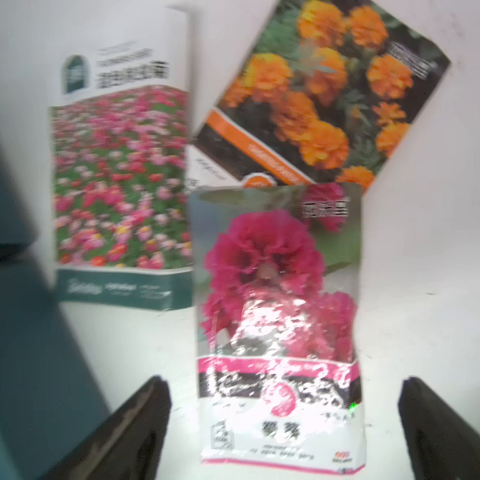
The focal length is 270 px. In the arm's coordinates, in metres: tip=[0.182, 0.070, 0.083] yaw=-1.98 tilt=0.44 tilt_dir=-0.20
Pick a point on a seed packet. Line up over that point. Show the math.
Seed packet: at (279, 312)
Where the gripper would land: (289, 319)
Error right in the picture ≈ -0.007 m
Error up in the picture ≈ 0.004 m
Picture right, in the arm's axes = (cos(yaw), sin(yaw)) = (cos(-1.98), sin(-1.98)) = (-0.398, -0.917)
Picture up, in the arm's axes = (-sin(yaw), cos(yaw)) = (0.917, -0.398)
Move = error right * picture right + error up * picture up = -0.007 * (-0.398, -0.917) + 0.004 * (0.917, -0.398) = (0.006, 0.005) m
New position = tip + move = (0.182, 0.070) + (0.006, 0.005) = (0.188, 0.075) m
Length of the move = sqrt(0.006^2 + 0.005^2) = 0.008 m
Lined up to begin with (within 0.02 m)? 0.008 < 0.02, so yes
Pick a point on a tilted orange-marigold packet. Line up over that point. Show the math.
Tilted orange-marigold packet: at (325, 96)
Where the gripper would land: (289, 319)
Error right in the picture ≈ 0.020 m
Error up in the picture ≈ 0.130 m
Picture right, in the arm's axes = (cos(yaw), sin(yaw)) = (cos(-1.98), sin(-1.98)) = (-0.398, -0.917)
Picture up, in the arm's axes = (-sin(yaw), cos(yaw)) = (0.917, -0.398)
Move = error right * picture right + error up * picture up = 0.020 * (-0.398, -0.917) + 0.130 * (0.917, -0.398) = (0.111, -0.070) m
New position = tip + move = (0.182, 0.070) + (0.111, -0.070) = (0.293, 0.000) m
Length of the move = sqrt(0.111^2 + (-0.070)^2) = 0.131 m
Lined up to begin with (within 0.02 m)? 0.131 >= 0.02, so no
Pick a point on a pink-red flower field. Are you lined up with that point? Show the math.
Pink-red flower field: at (121, 179)
Where the gripper would land: (289, 319)
Error right in the picture ≈ -0.110 m
Error up in the picture ≈ 0.083 m
Picture right, in the arm's axes = (cos(yaw), sin(yaw)) = (cos(-1.98), sin(-1.98)) = (-0.398, -0.917)
Picture up, in the arm's axes = (-sin(yaw), cos(yaw)) = (0.917, -0.398)
Move = error right * picture right + error up * picture up = -0.110 * (-0.398, -0.917) + 0.083 * (0.917, -0.398) = (0.120, 0.068) m
New position = tip + move = (0.182, 0.070) + (0.120, 0.068) = (0.302, 0.138) m
Length of the move = sqrt(0.120^2 + 0.068^2) = 0.138 m
Lined up (within 0.02 m)? 0.138 >= 0.02, so no
